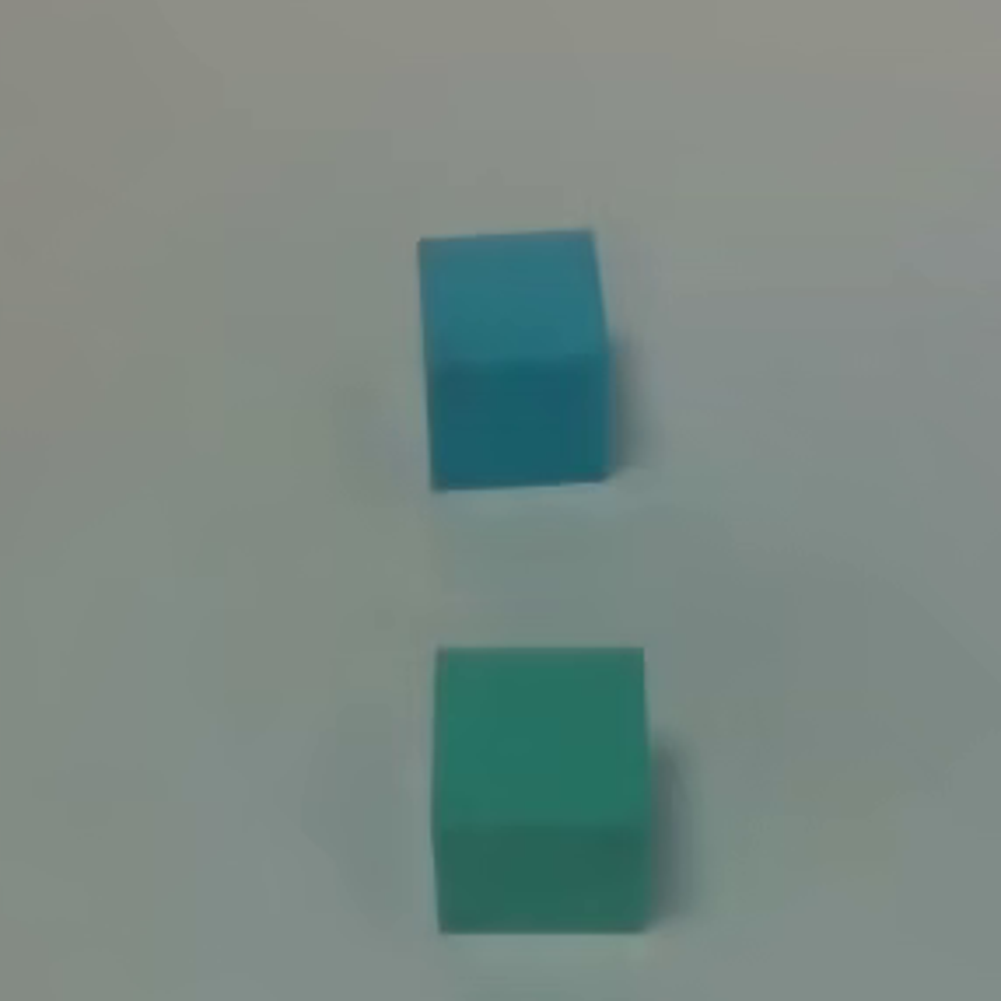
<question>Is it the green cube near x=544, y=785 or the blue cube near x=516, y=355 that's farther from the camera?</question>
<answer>The blue cube</answer>
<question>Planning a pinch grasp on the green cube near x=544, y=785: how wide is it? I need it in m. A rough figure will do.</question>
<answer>0.04 meters</answer>
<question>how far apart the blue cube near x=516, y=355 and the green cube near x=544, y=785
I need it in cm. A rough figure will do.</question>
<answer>11 centimeters</answer>
